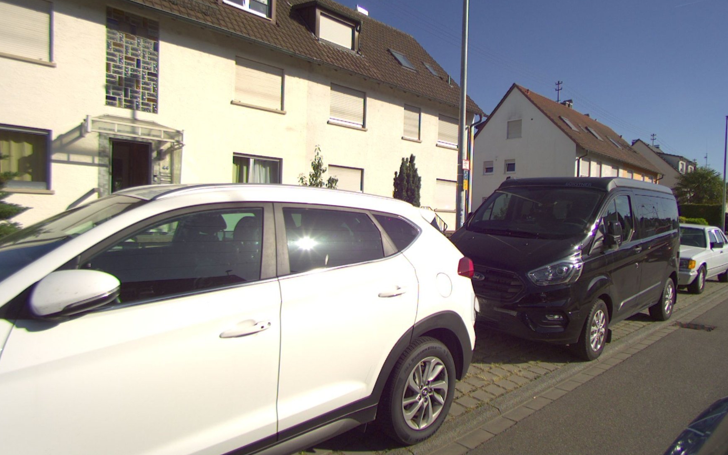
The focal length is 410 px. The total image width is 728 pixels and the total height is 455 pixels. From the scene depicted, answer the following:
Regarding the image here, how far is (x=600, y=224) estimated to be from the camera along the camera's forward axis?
4.64 meters

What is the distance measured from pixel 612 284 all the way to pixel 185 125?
10.3 meters

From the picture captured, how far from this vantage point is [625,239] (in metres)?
4.88

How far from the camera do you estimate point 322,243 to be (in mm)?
2512

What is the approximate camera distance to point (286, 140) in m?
12.8

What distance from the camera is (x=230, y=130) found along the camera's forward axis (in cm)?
1172

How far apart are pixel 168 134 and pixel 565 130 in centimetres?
2498

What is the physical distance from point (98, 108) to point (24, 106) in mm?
1354

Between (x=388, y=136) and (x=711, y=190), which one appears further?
(x=711, y=190)

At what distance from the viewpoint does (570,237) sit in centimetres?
451

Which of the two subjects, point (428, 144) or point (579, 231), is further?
point (428, 144)

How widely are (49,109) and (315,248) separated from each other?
9.81 meters

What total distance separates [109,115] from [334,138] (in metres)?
6.60

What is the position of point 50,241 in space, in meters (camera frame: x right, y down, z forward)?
(-1.32, 0.06, 1.76)

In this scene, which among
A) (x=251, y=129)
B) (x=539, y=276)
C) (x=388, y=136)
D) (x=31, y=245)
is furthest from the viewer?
(x=388, y=136)

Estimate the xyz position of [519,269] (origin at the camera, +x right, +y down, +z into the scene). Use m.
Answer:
(1.63, 0.42, 4.34)

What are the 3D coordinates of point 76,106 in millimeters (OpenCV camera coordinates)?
(-6515, -2637, 9408)

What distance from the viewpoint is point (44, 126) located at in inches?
358

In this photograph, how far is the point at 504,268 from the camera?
4.40 metres

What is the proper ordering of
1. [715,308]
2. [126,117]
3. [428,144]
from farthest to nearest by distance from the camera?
[428,144] → [126,117] → [715,308]

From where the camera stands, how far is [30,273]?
4.90ft

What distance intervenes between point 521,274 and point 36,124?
1018 centimetres

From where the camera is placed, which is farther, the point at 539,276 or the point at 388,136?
the point at 388,136
